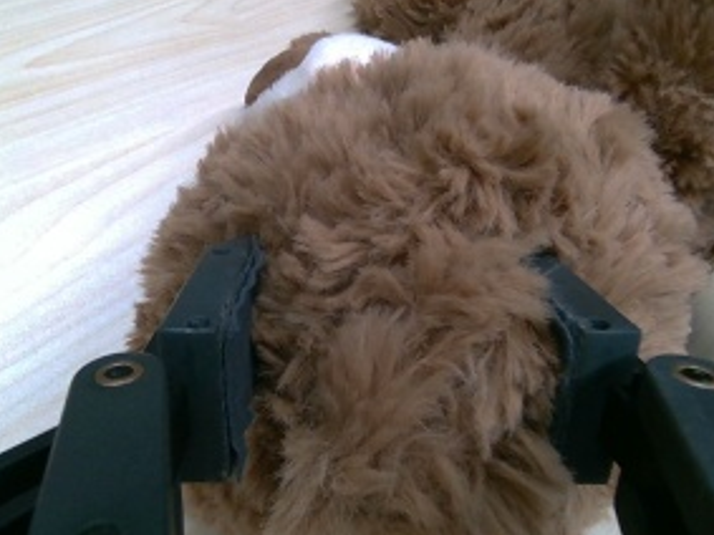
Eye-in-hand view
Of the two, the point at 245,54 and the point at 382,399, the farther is the point at 245,54.
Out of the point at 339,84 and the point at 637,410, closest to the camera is the point at 637,410.
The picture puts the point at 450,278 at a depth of 8.7 cm.
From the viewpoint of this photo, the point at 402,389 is 8.3 cm away.
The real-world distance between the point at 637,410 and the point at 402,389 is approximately 3.1 cm.
